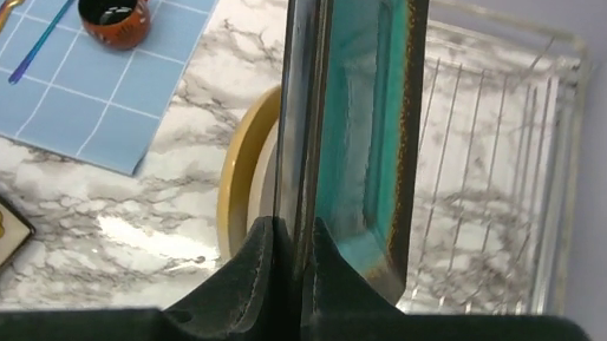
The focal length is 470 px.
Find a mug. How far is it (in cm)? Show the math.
Location: (112, 5)
Endpoints: (82, 21), (148, 7)
Span in the image = sqrt((148 - 82)^2 + (21 - 7)^2) = 67 px
Physical span: about 8.0 cm
Distance = focal length * physical span / span in the image = 470 * 8.0 / 67 = 56.1 cm
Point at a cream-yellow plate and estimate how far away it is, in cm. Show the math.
Location: (248, 139)
Endpoints: (220, 252), (263, 95)
Span in the image = sqrt((263 - 220)^2 + (252 - 95)^2) = 163 px
Physical span: about 13.1 cm
Distance = focal length * physical span / span in the image = 470 * 13.1 / 163 = 37.8 cm
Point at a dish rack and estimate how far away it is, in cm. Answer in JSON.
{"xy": [506, 78], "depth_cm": 62.4}
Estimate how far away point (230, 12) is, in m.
0.638
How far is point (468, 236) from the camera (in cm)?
55.4
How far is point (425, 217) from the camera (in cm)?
55.9
